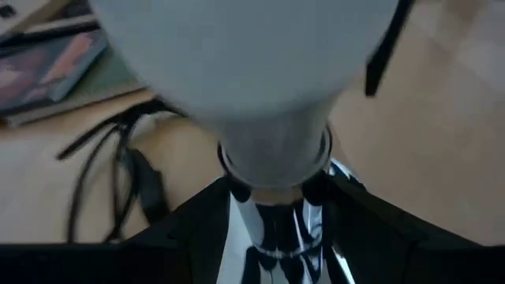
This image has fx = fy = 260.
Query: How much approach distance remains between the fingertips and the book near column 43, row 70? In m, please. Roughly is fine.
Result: 0.21 m.
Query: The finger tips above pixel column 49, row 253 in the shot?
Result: Yes.
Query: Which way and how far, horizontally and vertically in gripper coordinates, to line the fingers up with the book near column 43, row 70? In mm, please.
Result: Left by 257 mm, then up by 34 mm.
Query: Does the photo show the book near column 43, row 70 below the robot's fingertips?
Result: No.
